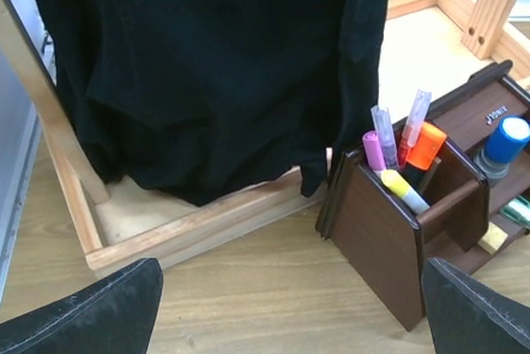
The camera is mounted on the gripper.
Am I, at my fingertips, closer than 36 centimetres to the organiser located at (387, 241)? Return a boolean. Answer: True
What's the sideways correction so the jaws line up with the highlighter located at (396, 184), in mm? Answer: Right by 72 millimetres
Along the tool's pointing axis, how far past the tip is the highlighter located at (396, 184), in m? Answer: Roughly 0.165 metres
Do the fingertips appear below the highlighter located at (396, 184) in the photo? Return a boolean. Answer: True
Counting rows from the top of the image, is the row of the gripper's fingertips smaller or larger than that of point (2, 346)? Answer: Smaller
